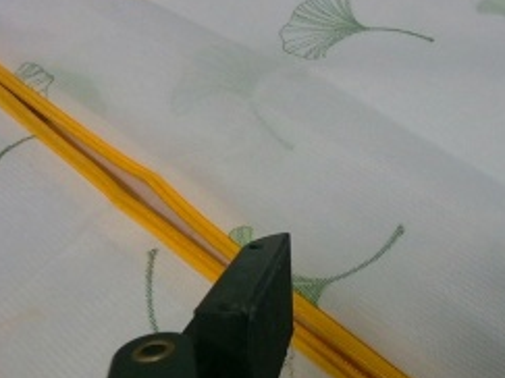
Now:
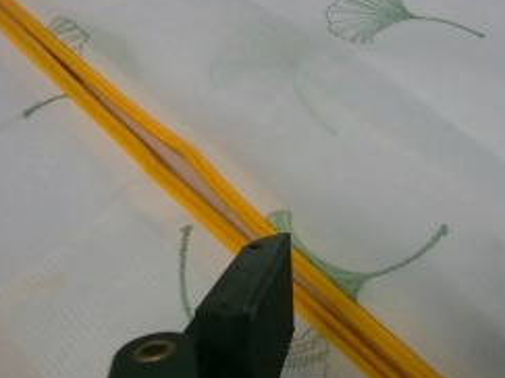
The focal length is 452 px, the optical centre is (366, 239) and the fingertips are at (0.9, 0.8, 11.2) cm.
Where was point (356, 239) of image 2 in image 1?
[316, 247]
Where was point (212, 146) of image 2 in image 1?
[175, 171]
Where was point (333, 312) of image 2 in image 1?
[296, 319]
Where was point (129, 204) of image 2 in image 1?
[97, 234]
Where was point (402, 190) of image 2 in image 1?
[359, 195]
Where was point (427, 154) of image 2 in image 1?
[382, 159]
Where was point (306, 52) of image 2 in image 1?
[261, 73]
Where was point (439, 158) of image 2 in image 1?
[394, 162]
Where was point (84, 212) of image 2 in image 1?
[54, 245]
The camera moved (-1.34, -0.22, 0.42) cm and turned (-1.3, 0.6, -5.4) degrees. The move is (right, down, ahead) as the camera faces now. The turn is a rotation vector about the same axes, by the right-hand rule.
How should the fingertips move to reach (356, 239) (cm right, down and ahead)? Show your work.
In image 1: (316, 247)
Lens distortion: small
Corrected for the turn = (316, 247) rotated by (1.3, -0.6, 5.4) degrees = (311, 232)
Parallax in x = 311 - 356 = -45 px
Pixels from centre = 311 - 366 = -55 px
Depth = (focal length * move right - pixels from centre * move ahead) / parallax = (452 * (-1.34) - (-55) * 0.42) / (-45) = (-605.68 - (-23.1)) / (-45) = -582.58 / (-45) = 12.9 cm
Right of the camera = (x - centre x) * depth / focal length = (356 - 366) * 12.9 / 452 = -0.3 cm
Down from the camera = (y - centre y) * depth / focal length = (239 - 239) * 12.9 / 452 = 0.0 cm
From the fingertips = (right, down, depth) - fingertips = (-0.3, 0.0, 12.9) - (0.9, 0.8, 11.2) = (-1.2, -0.8, 1.7) cm
Between the fingers? no
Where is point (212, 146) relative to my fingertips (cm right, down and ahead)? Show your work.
In image 1: (175, 171)
Lens distortion: small
Corrected for the turn = (175, 171) rotated by (1.3, -0.6, 5.4) degrees = (176, 142)
Parallax in x = 176 - 212 = -36 px
Pixels from centre = 176 - 366 = -190 px
Depth = (focal length * move right - pixels from centre * move ahead) / parallax = (452 * (-1.34) - (-190) * 0.42) / (-36) = (-605.68 - (-79.8)) / (-36) = -525.88 / (-36) = 14.6 cm
Right of the camera = (x - centre x) * depth / focal length = (212 - 366) * 14.6 / 452 = -5.0 cm
Down from the camera = (y - centre y) * depth / focal length = (146 - 239) * 14.6 / 452 = -3.0 cm
From the fingertips = (right, down, depth) - fingertips = (-5.0, -3.0, 14.6) - (0.9, 0.8, 11.2) = (-5.9, -3.8, 3.4) cm
Between the fingers? no
